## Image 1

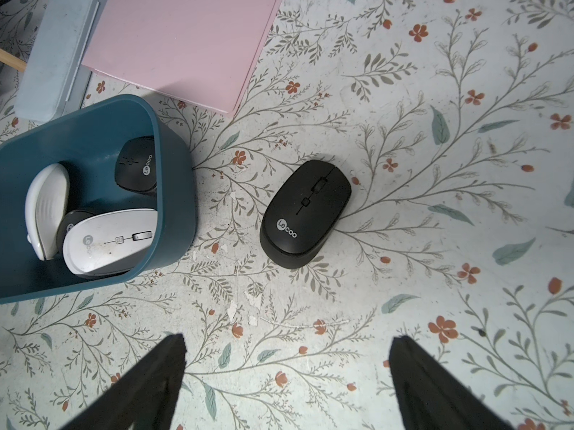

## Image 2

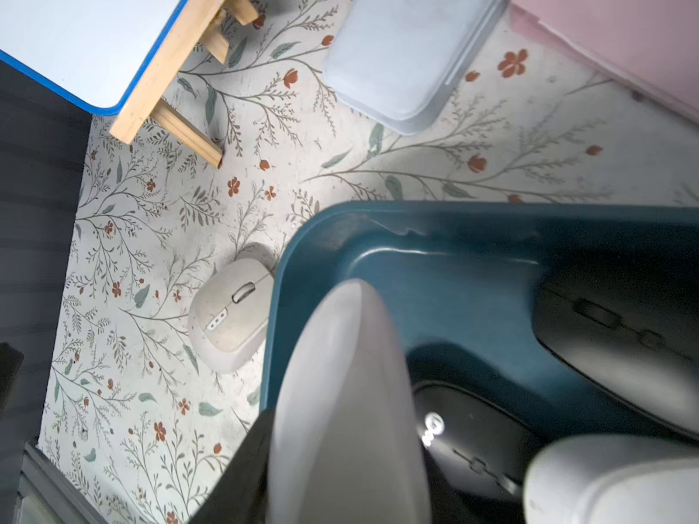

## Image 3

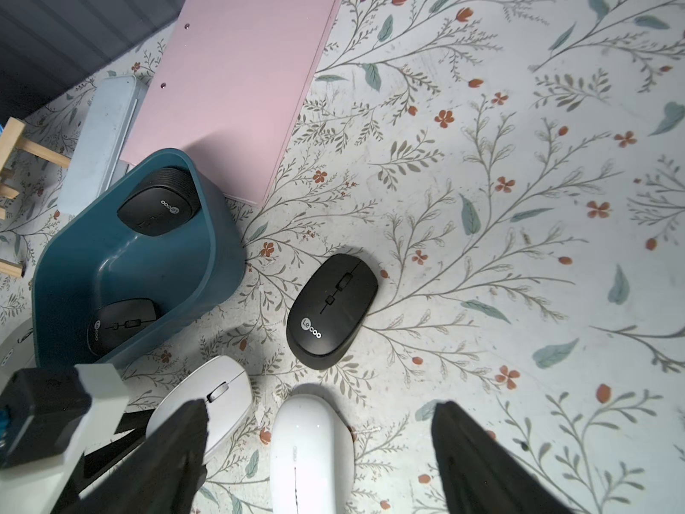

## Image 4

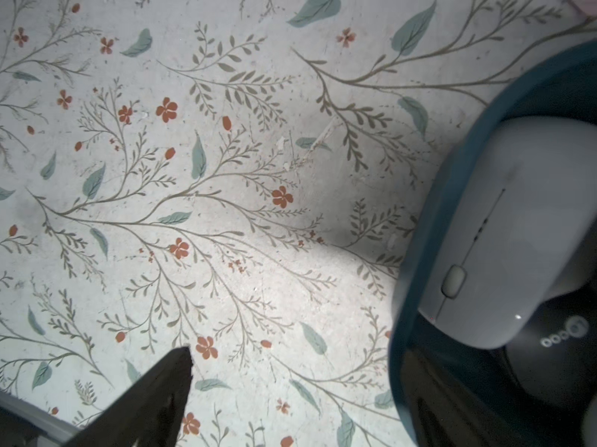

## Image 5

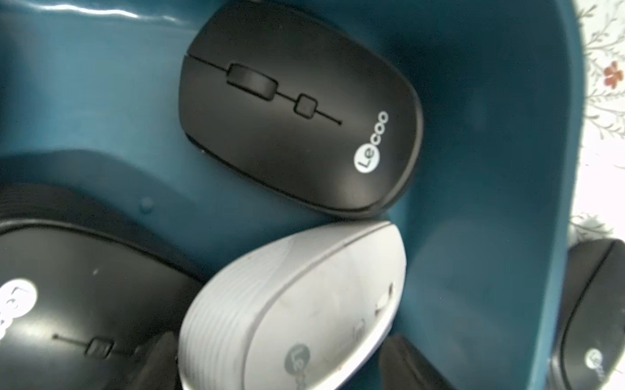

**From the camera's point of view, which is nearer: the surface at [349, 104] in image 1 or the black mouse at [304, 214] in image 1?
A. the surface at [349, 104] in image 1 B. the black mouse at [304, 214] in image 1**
B

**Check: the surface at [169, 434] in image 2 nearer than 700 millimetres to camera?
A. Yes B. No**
A

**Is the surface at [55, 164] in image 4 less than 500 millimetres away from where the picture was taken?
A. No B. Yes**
B

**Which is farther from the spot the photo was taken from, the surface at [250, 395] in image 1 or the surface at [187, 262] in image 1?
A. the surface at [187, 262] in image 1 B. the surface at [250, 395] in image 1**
A

